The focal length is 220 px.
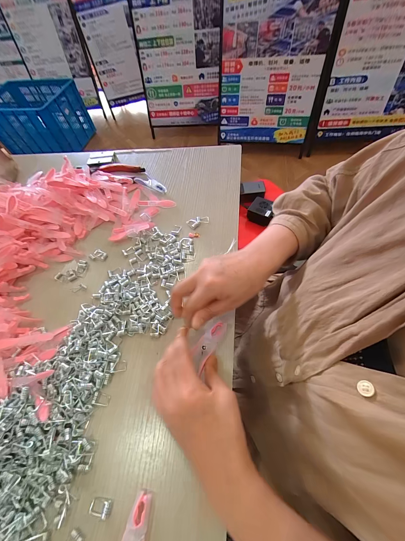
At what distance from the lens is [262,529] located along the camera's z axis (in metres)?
0.190

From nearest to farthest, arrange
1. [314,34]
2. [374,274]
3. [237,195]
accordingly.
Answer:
[374,274] < [237,195] < [314,34]

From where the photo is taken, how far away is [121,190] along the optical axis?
1.538ft

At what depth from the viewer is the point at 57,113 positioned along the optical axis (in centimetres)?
164.1

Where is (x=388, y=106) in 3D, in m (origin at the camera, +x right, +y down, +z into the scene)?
(1.159, -1.025, 1.428)

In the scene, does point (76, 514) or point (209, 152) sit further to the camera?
point (209, 152)

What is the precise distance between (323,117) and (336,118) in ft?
0.277

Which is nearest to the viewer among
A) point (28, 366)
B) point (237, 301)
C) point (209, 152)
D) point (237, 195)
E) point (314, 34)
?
point (237, 301)

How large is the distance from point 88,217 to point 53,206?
79 millimetres

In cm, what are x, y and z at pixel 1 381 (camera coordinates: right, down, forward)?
(-26.9, 14.8, 29.3)

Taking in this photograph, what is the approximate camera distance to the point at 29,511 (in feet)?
0.788

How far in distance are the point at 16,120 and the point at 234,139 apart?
1.629m

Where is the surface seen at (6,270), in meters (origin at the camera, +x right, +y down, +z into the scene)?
(-0.342, -0.001, 0.379)

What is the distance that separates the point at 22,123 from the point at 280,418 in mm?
2380

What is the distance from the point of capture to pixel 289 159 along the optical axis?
1.599 m

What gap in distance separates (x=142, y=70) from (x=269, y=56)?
85.9 centimetres

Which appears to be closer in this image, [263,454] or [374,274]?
[374,274]

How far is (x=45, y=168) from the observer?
0.654 m

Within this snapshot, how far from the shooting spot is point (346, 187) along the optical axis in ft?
1.018

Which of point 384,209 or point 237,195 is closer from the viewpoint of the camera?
point 384,209

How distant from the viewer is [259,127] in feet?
4.992

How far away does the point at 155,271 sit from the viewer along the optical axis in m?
0.377

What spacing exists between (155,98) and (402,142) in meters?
1.836
